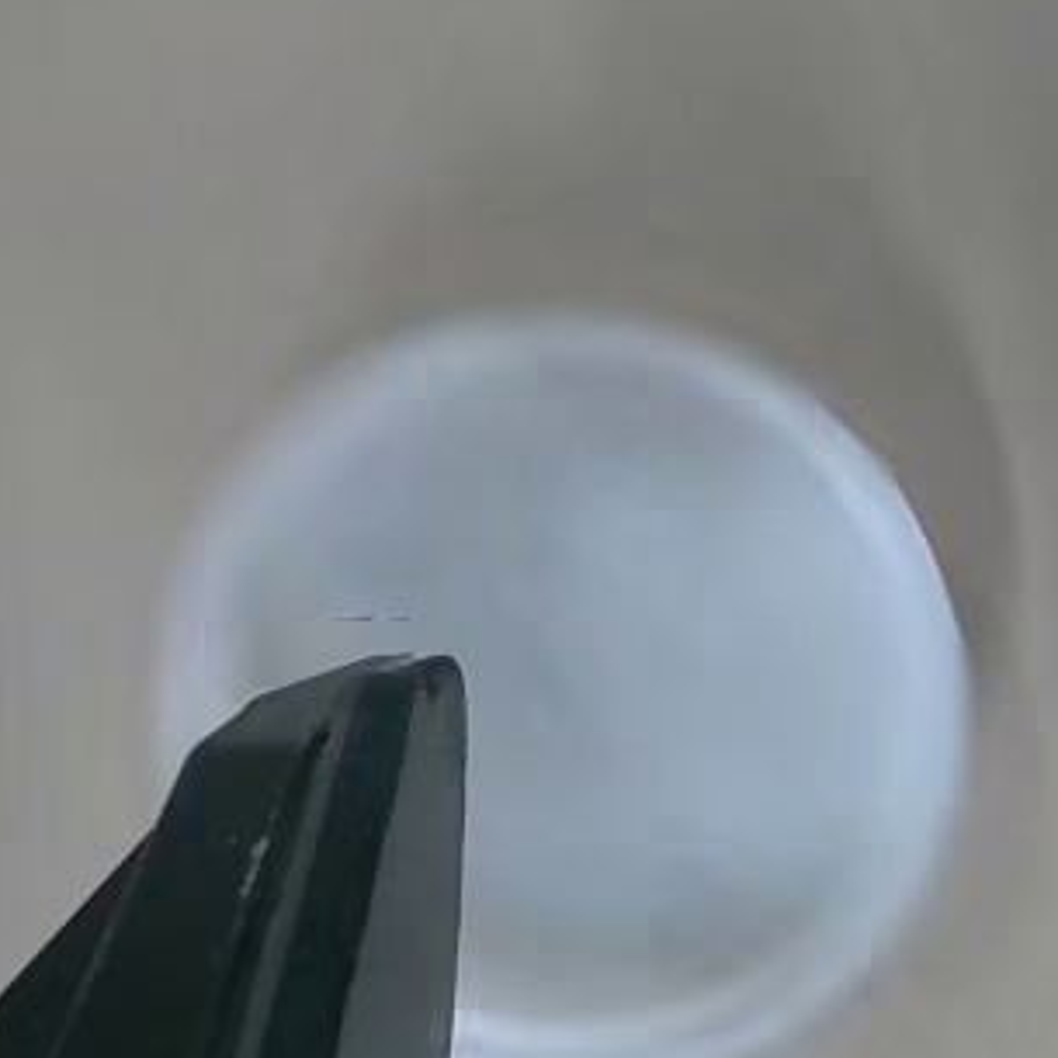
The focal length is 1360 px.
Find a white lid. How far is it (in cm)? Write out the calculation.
Position in the image: (685, 591)
Endpoints: (307, 399), (864, 969)
Apparent size = sqrt((864 - 307)^2 + (969 - 399)^2) = 797 px
Real size: about 7.3 cm
Depth = focal length * real size / apparent size = 1360 * 7.3 / 797 = 12.5 cm
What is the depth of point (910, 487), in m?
0.128
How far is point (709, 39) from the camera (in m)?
0.127
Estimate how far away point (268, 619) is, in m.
0.126
